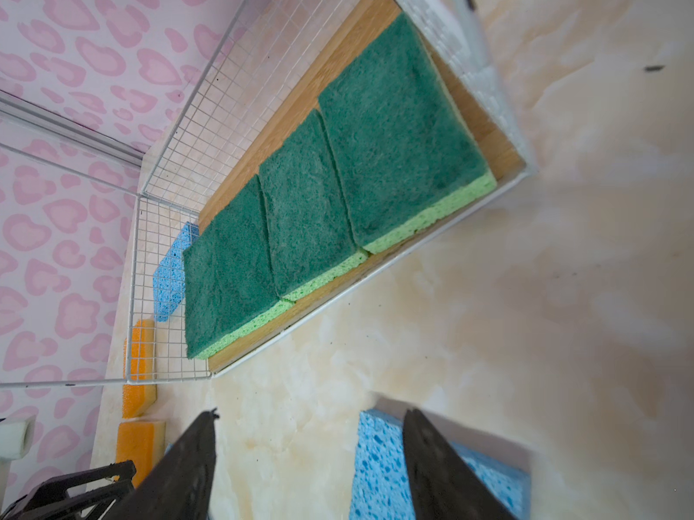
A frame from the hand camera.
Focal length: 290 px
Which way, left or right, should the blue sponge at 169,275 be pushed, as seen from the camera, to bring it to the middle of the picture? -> right
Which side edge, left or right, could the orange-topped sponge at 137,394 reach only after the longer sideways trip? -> right
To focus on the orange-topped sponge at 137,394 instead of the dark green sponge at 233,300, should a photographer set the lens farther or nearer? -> farther
